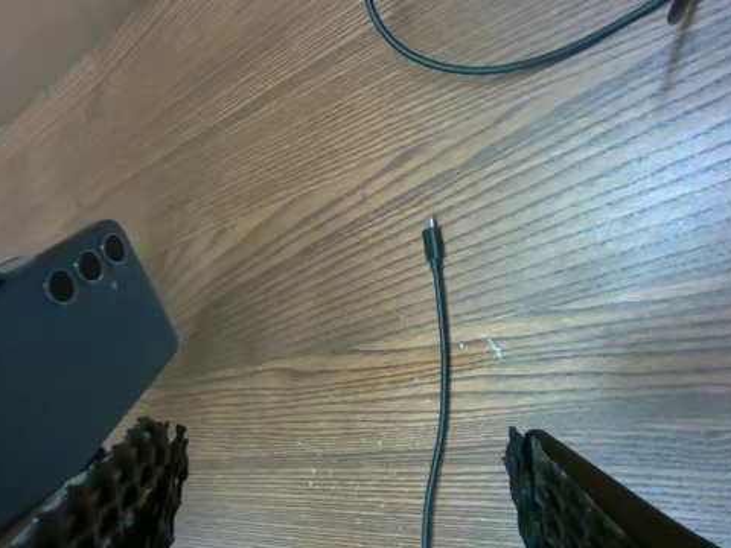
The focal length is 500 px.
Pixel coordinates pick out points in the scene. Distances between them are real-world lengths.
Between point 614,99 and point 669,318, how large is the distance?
118 millimetres

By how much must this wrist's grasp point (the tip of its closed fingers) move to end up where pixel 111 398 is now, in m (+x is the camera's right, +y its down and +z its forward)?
(-0.104, 0.018, 0.110)

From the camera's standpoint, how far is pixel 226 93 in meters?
0.420

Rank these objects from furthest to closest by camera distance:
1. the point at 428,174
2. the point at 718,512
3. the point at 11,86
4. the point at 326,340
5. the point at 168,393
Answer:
the point at 11,86
the point at 168,393
the point at 326,340
the point at 428,174
the point at 718,512

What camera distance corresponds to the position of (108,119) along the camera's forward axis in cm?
51.3

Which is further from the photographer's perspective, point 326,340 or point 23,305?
point 326,340

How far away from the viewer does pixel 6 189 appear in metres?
0.640

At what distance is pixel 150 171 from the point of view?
476 millimetres

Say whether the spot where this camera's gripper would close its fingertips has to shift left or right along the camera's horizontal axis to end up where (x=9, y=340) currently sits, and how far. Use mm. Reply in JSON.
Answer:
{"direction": "left", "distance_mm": 119}

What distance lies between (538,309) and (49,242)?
22.04 inches

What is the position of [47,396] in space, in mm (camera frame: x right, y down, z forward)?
(-116, 45, 176)

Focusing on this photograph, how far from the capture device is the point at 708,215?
242 mm

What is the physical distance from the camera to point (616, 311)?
263 millimetres

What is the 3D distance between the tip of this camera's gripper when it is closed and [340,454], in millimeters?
278

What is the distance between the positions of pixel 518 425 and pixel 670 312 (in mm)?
102

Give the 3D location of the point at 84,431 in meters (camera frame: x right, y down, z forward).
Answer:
(-0.110, 0.062, 0.190)

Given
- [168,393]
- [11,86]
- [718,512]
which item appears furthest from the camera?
[11,86]

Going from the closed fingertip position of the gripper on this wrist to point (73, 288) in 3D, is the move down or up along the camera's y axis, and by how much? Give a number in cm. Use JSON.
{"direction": "up", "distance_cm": 2.9}

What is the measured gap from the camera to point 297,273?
0.376 meters

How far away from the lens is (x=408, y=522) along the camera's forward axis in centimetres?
32.6

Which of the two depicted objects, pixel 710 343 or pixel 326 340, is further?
pixel 326 340

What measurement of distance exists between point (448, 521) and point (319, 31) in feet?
1.159

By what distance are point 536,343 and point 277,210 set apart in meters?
0.215

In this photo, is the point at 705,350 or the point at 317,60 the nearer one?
the point at 705,350

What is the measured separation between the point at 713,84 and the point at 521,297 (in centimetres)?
14.0

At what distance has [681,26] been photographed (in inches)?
9.75

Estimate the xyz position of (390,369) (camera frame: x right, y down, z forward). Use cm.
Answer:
(1.7, 6.4, 33.3)
